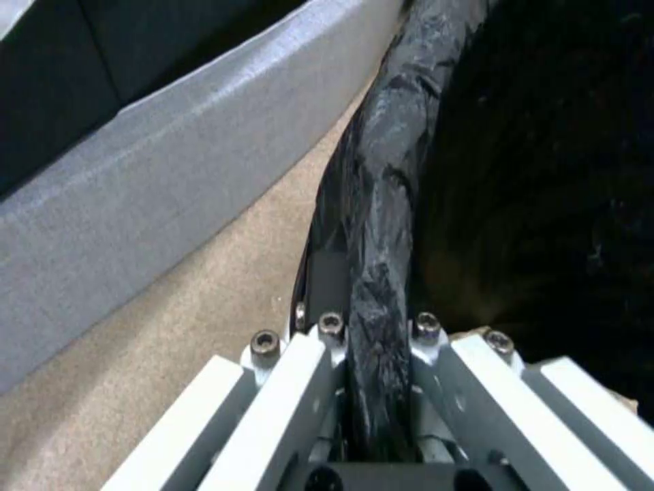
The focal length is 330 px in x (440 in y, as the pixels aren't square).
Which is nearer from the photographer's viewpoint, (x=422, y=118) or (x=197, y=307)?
(x=422, y=118)

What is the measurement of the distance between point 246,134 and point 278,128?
0.063 m

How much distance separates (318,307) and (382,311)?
0.022m

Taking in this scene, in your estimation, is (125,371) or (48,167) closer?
(48,167)

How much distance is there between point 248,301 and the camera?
18.40 inches

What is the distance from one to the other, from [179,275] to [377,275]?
44.7 cm

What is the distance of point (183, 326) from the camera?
1.455ft

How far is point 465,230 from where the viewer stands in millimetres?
221

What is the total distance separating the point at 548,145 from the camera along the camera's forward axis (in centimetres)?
19.5

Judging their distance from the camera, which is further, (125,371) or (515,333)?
(125,371)

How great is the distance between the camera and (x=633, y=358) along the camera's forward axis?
202 millimetres

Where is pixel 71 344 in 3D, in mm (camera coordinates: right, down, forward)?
(-327, 97, 419)

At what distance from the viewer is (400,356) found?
0.287 feet

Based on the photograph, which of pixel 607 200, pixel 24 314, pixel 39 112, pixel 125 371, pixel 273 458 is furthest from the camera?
pixel 125 371

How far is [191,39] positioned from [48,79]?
0.144m

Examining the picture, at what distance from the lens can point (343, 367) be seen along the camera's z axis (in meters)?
0.092

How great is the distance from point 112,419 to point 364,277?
42.1cm

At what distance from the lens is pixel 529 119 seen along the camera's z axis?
0.188 m

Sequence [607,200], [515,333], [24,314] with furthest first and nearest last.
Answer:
1. [24,314]
2. [515,333]
3. [607,200]

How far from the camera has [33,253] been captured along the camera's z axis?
1.056 feet

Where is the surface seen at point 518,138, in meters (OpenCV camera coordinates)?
(0.112, -0.046, 0.195)

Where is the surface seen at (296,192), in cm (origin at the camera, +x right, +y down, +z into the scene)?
(-5.2, -6.4, 56.3)

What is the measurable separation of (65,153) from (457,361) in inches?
15.06
